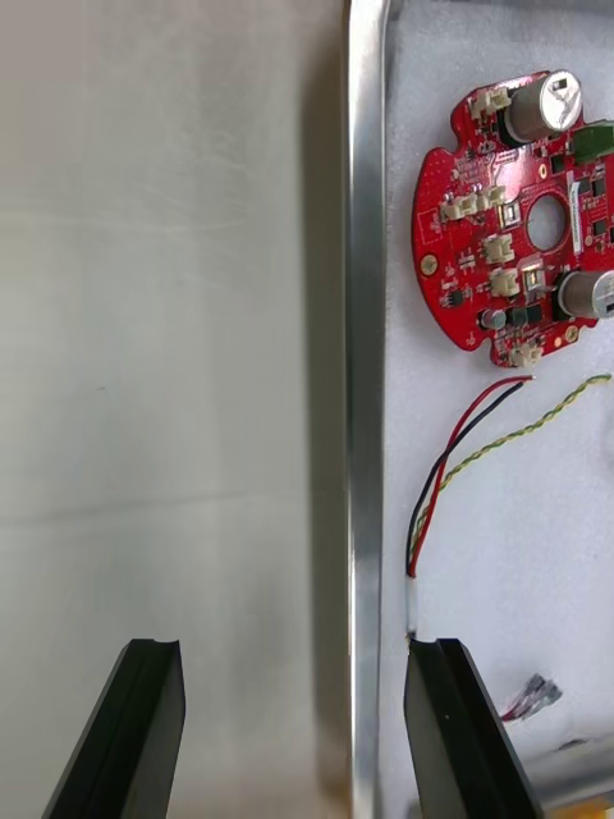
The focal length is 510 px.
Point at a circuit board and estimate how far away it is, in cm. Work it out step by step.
Position in the image: (519, 243)
Edges: (512, 79), (512, 366)
Size in pixels = 366 - 79 = 287 px
True size ≈ 9.6 cm
Distance = focal length · true size / size in pixels = 510 · 9.6 / 287 = 17.1 cm
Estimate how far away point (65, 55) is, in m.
0.138
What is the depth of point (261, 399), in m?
0.178
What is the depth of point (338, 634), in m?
0.215
